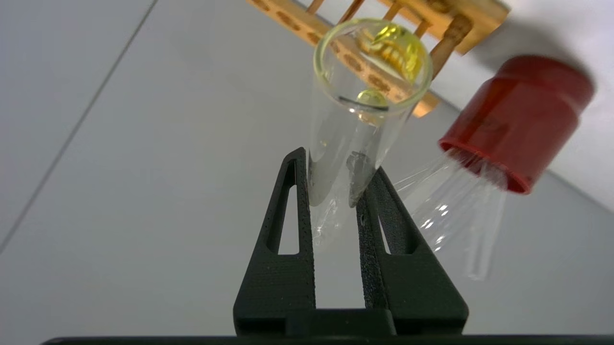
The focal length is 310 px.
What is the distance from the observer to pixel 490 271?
1.434 feet

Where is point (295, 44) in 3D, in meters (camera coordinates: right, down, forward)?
(-0.013, -0.182, 0.447)

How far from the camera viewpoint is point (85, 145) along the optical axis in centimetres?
46.8

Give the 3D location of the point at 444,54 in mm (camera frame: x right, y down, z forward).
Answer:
(106, -87, 231)

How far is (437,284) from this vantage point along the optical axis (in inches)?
2.85

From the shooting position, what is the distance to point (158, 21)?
454 mm

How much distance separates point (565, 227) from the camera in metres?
0.43

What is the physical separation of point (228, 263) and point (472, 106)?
381 millimetres

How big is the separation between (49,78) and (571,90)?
63.5 cm

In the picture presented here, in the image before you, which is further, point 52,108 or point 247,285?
point 52,108

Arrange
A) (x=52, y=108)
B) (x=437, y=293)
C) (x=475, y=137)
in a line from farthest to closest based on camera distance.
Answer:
(x=52, y=108), (x=475, y=137), (x=437, y=293)

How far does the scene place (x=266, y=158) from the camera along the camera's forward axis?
45.3cm

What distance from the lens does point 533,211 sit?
1.411ft

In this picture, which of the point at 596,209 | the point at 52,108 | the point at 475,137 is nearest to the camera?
the point at 475,137

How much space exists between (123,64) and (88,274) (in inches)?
12.92

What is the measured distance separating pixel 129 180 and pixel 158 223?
7.8cm

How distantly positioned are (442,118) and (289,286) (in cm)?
42.6

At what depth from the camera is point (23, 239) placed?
47.9 centimetres

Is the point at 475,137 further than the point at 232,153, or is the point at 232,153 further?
the point at 232,153

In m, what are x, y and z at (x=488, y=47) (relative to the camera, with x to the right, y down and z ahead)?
(0.160, -0.107, 0.266)

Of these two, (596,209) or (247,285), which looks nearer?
(247,285)

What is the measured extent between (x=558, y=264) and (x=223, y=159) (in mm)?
499

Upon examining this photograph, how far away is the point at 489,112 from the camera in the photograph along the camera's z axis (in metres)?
0.24
